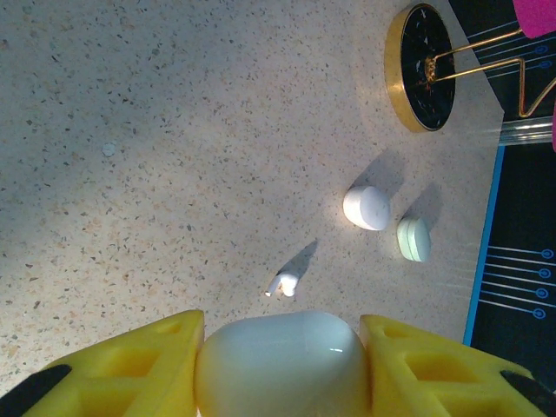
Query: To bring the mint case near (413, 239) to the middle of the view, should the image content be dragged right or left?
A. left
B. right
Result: A
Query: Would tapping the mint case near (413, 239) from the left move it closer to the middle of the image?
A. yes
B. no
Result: B
